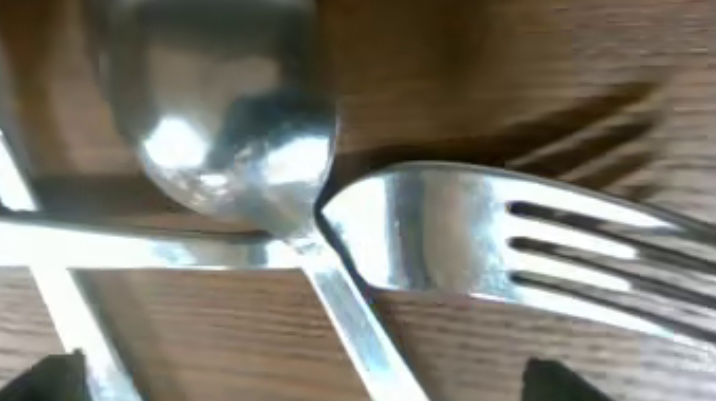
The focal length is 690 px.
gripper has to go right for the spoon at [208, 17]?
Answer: No.
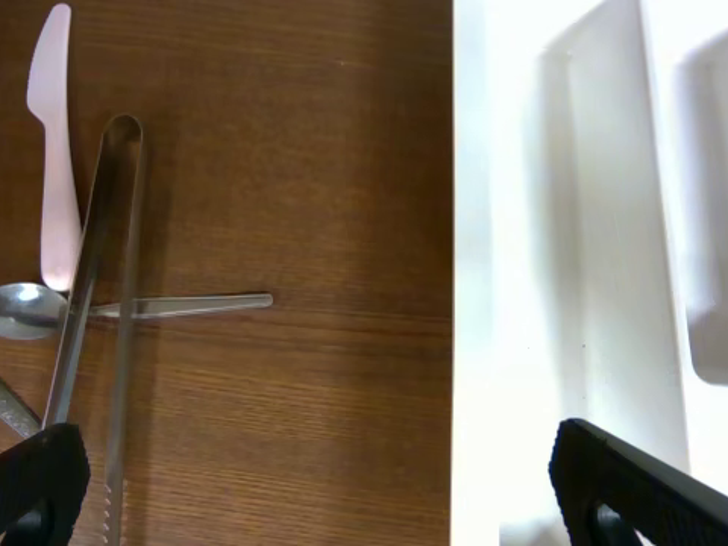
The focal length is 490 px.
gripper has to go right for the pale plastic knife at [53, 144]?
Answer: No.
